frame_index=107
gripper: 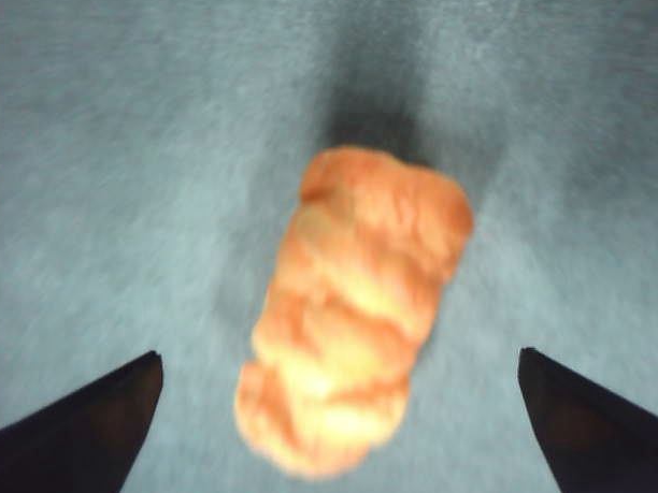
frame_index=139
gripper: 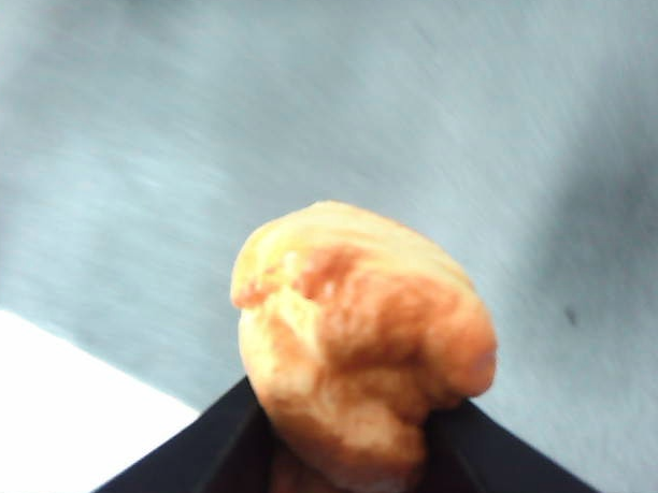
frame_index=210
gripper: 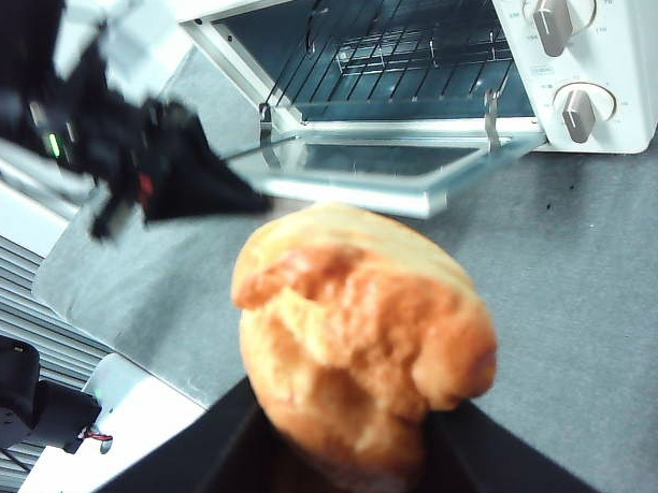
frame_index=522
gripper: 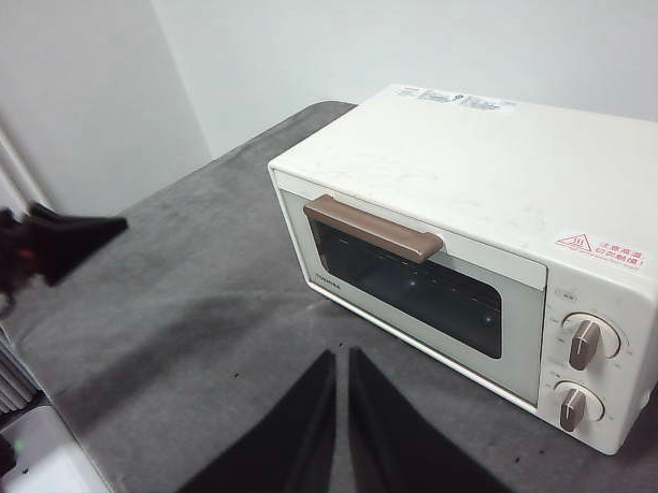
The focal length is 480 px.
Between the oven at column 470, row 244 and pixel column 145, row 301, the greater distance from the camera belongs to pixel column 145, row 301.
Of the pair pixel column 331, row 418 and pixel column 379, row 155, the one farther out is pixel column 379, row 155.
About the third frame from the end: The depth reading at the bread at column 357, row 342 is 7.8 cm.
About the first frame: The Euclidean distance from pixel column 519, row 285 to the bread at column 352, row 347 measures 7.4 cm.
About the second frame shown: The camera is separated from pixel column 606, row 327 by 22.1 cm.
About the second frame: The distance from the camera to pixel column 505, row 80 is 25.1 cm.
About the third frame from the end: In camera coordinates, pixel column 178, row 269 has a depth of 34.7 cm.
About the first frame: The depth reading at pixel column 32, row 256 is 21.0 cm.
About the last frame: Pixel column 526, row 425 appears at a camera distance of 43.5 cm.
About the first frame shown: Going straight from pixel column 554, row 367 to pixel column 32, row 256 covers 20.5 cm.
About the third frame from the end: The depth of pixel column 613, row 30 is 22.8 cm.
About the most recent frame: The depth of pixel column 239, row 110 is 142.7 cm.
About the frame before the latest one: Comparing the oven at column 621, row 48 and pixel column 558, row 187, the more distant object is pixel column 558, row 187.
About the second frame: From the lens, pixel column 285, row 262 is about 8.5 cm away.
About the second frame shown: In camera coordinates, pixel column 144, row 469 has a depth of 7.3 cm.
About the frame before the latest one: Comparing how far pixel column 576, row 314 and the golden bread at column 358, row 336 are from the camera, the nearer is the golden bread at column 358, row 336.
